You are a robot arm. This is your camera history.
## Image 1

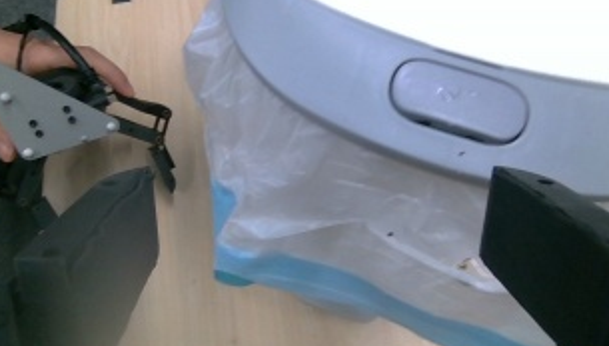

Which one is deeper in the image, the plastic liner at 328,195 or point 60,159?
Point 60,159 is further.

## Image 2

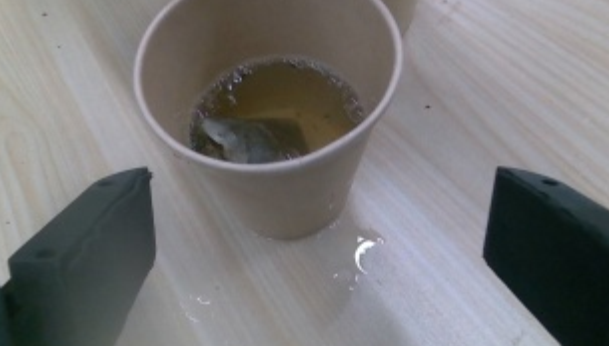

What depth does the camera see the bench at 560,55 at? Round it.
The bench at 560,55 sits about 22 cm away.

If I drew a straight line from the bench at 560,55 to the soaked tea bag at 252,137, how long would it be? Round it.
Looks like 16 cm.

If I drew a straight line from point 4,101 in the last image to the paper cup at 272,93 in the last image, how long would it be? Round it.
That's roughly 16 cm.

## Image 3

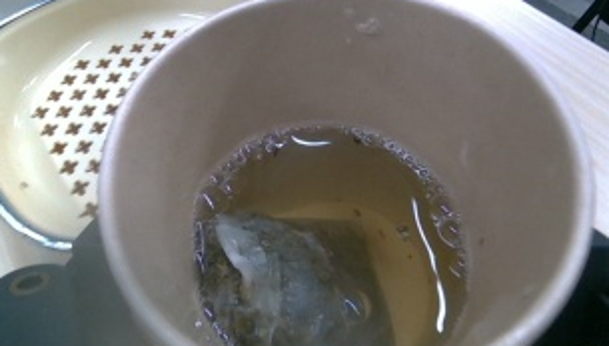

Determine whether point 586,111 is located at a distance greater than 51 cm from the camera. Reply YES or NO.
NO

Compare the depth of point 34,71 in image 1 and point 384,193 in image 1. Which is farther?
Point 34,71 in image 1 is farther.

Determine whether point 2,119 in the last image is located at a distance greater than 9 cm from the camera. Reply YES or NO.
YES

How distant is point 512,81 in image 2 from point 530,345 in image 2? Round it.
Around 12 cm, point to point.

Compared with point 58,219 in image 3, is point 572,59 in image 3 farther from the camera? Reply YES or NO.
YES

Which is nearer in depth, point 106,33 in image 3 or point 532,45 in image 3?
Looks like point 106,33 in image 3.

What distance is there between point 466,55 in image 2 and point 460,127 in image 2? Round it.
approx 4 cm

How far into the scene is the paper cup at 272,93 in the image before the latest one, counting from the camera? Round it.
Roughly 16 cm.

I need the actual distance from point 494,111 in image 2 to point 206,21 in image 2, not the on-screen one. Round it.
Looks like 14 cm.

